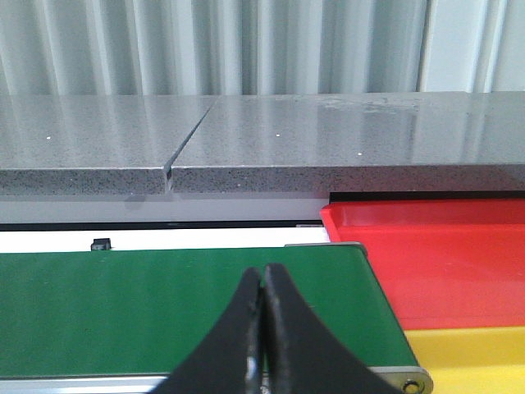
Dragging the yellow tray at (467,360) to the right in the image: away from the centre or toward the centre?
(a) toward the centre (b) away from the centre
Answer:
b
Splitting the image down the middle and listing items per half, on which half's list, left or right, does the red tray at (447,258) appear?
(a) left (b) right
Answer:
b
